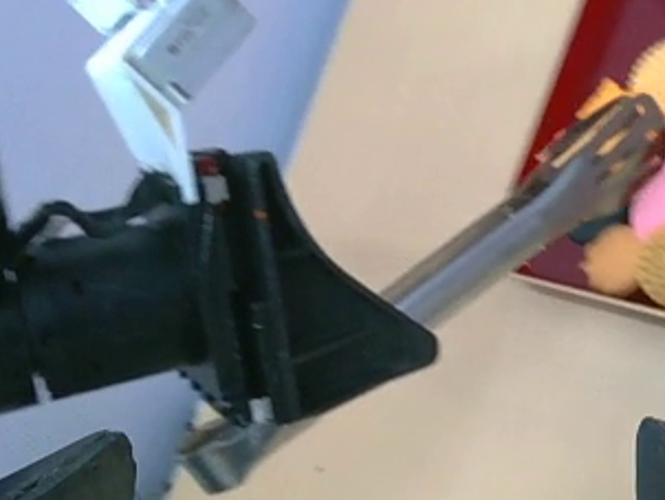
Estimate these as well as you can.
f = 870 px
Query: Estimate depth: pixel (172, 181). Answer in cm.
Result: Estimated at 30.7 cm.
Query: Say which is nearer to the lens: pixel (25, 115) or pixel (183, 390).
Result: The closer one is pixel (25, 115).
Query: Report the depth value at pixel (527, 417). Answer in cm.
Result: I'd estimate 49.0 cm.
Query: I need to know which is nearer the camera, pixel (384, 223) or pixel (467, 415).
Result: Pixel (467, 415) is nearer the lens.
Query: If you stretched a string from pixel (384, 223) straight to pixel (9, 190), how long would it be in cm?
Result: About 29.3 cm, straight-line.
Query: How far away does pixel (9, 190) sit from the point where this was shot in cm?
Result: Maybe 70.3 cm.
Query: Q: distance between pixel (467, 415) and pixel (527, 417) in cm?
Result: 4.7 cm or so.
